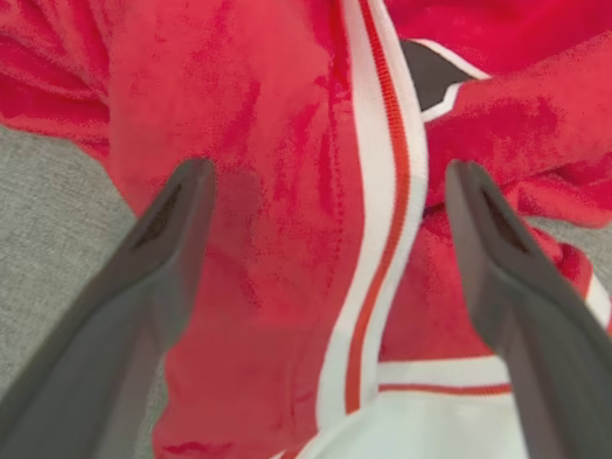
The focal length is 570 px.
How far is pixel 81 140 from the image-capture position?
0.16 metres

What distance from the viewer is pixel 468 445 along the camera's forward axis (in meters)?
0.16

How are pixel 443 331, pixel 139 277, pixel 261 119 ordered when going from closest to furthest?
pixel 139 277
pixel 261 119
pixel 443 331

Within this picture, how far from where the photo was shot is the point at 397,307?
13.8 centimetres

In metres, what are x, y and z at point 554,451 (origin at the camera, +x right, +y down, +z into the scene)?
(0.028, 0.025, 0.068)

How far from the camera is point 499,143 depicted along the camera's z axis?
133mm

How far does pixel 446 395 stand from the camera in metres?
0.15

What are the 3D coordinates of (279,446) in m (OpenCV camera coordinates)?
(-0.007, 0.053, 0.150)

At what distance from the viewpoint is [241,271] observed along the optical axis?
128mm

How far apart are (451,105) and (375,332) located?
56 mm

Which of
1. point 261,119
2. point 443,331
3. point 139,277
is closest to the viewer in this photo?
point 139,277

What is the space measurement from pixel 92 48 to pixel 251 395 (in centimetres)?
9.0

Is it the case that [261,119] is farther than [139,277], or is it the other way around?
[261,119]

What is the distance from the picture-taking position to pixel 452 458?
16.2 cm

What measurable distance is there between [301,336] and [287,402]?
19 mm

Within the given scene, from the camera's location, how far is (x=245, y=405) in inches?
5.62

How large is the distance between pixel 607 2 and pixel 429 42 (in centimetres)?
4.8

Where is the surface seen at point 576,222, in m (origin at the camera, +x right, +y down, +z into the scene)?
(0.080, -0.002, 0.169)

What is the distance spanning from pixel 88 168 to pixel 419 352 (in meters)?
0.11

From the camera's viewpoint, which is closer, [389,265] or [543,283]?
[543,283]

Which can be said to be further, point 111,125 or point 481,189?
point 111,125

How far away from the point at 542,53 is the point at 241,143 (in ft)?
0.27

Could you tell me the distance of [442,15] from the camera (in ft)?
0.48
